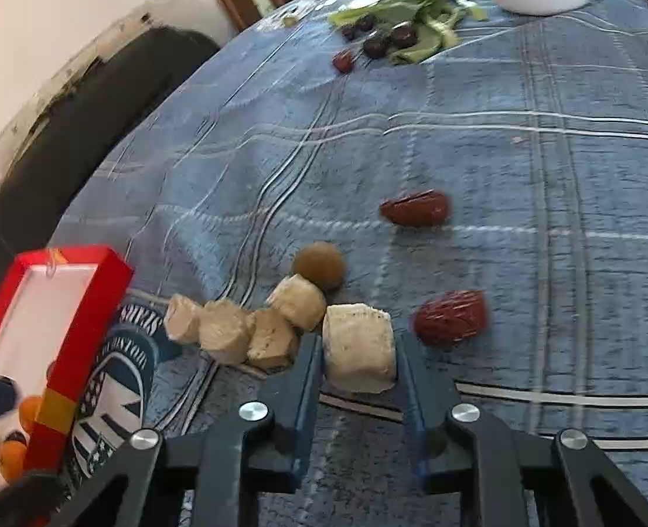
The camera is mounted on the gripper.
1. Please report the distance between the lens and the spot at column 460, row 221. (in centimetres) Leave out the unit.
15.1
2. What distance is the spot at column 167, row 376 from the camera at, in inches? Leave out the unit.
6.6
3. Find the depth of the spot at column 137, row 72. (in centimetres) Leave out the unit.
99.8
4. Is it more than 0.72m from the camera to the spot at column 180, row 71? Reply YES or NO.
YES
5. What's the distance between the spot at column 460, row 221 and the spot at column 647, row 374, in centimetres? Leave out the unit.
10.3
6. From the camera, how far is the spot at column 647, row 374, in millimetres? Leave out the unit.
80
